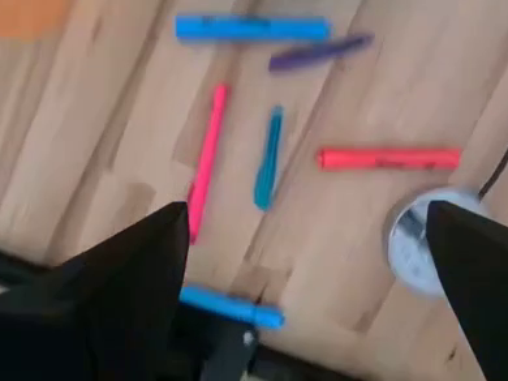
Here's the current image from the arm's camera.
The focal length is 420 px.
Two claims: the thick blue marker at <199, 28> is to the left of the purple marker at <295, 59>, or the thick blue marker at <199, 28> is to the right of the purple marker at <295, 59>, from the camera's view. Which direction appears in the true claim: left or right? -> left
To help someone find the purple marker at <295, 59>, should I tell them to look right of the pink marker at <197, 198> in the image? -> yes
